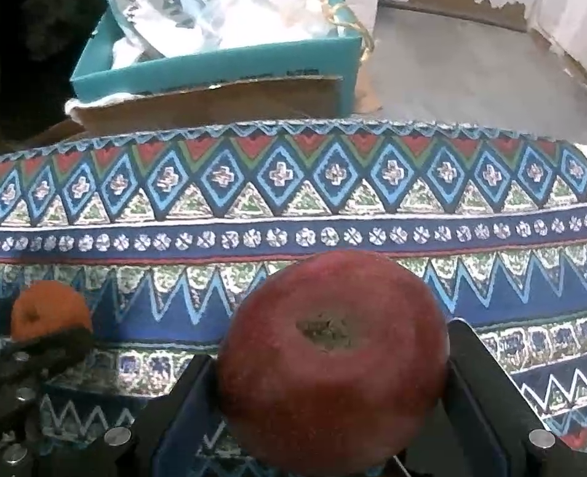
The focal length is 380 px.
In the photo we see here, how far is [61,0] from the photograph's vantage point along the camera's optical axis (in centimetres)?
41.0

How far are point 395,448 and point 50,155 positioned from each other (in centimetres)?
29.5

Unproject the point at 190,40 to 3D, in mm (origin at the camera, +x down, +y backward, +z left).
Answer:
(-253, -427, 136)

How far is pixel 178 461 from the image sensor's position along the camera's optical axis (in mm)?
77

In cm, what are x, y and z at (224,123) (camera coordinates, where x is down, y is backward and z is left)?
(-14.5, -45.9, 8.8)

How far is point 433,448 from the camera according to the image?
0.151 meters

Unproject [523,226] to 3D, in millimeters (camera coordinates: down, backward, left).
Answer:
(-10, -218, -151)

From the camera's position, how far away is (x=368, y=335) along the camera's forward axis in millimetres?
89

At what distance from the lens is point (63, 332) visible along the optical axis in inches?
5.67

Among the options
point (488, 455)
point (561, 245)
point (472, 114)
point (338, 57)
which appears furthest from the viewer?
point (472, 114)

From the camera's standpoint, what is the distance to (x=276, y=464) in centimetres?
9.3

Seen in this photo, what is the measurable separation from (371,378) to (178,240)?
0.168m

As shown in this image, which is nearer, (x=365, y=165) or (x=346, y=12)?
(x=365, y=165)

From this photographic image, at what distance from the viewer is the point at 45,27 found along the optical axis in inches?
17.62

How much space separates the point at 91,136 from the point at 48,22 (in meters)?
0.247

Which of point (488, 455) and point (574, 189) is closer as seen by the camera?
point (488, 455)

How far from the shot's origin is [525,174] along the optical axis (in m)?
0.229

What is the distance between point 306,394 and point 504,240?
189 mm

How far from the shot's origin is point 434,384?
9.0 cm

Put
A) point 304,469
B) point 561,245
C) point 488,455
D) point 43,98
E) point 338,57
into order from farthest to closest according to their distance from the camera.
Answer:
point 43,98
point 338,57
point 561,245
point 304,469
point 488,455

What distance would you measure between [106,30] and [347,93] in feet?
1.210

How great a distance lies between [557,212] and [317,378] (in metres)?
0.224
